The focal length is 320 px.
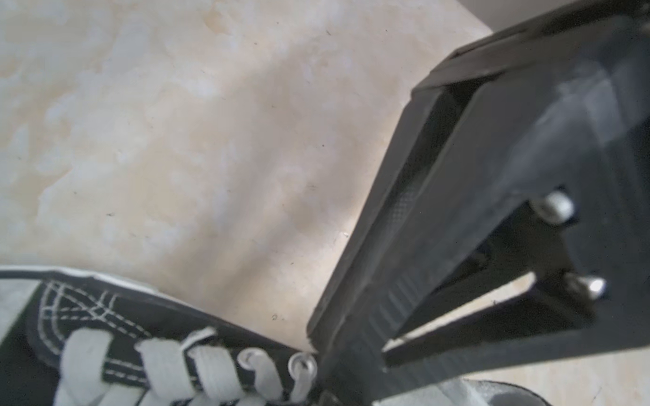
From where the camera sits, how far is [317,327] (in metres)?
0.09

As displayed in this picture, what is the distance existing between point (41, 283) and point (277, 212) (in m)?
0.10

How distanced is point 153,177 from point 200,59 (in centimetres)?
7.8

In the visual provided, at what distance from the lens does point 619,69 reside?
4.6cm

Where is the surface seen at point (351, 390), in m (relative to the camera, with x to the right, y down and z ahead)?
(0.006, 0.042, 0.073)

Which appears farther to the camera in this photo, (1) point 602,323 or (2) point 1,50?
(2) point 1,50

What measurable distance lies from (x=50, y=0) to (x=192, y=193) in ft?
0.41

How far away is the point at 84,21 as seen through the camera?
0.18 metres

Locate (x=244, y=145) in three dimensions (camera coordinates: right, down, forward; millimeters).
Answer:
(-45, -29, 183)

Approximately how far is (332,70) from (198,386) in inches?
7.86

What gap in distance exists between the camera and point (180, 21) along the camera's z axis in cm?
20.2

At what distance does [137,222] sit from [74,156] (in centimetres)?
4.1

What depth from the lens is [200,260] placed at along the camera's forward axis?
5.95 inches

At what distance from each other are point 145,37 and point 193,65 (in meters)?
0.03

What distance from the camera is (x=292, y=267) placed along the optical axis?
16.4 centimetres

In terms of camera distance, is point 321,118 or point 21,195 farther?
point 321,118

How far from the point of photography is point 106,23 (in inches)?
7.23

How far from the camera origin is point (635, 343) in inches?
2.53

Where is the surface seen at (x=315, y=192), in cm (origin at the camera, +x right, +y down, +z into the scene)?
(-0.5, -0.5, 18.6)

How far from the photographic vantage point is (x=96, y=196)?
14.7 centimetres

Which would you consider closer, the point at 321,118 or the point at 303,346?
the point at 303,346

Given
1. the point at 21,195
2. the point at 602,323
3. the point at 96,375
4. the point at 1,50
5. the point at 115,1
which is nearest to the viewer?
the point at 602,323

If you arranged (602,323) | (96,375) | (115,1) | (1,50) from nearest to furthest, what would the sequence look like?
(602,323)
(96,375)
(1,50)
(115,1)
